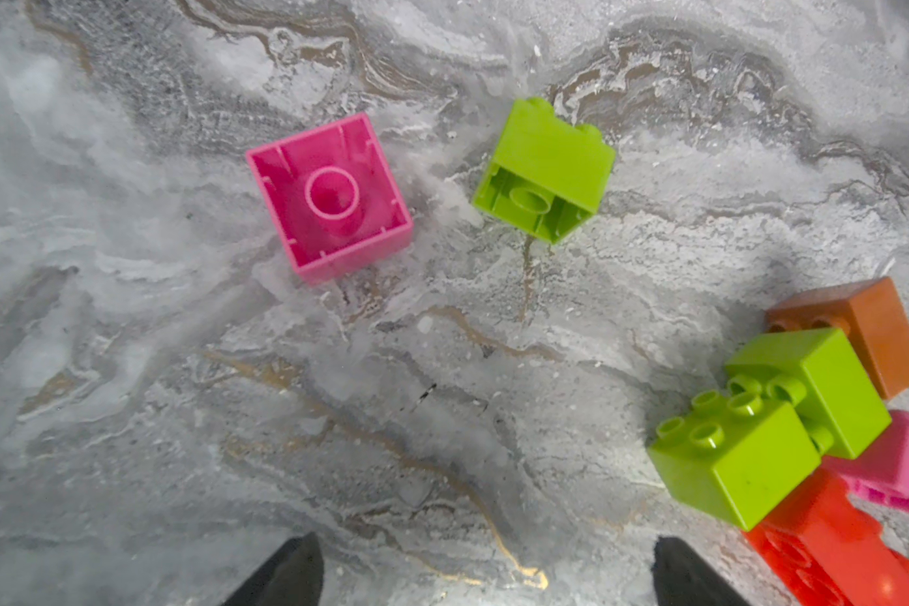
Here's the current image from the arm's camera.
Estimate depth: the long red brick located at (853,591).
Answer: 12.2 centimeters
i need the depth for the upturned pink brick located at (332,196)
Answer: 12.0 centimeters
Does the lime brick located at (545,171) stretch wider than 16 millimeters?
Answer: Yes
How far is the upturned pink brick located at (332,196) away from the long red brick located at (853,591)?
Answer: 17.8 centimeters
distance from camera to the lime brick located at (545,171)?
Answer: 11.6 centimeters
